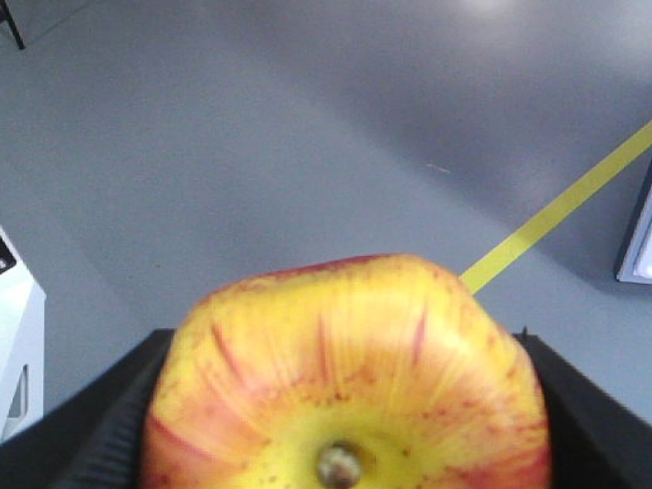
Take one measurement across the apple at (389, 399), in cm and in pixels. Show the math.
Real span ≈ 5.7 cm
Endpoints: (152, 399), (542, 399)
Apparent span = 542 − 152 = 390 px
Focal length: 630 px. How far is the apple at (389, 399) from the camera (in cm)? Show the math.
Distance = focal length × real span / apparent span = 630 × 5.7 / 390 = 9.2 cm
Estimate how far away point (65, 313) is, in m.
1.433
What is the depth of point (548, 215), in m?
1.507
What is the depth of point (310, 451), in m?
0.090
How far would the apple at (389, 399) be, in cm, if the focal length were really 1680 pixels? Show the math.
Distance = focal length × real span / apparent span = 1680 × 5.7 / 390 = 24.6 cm
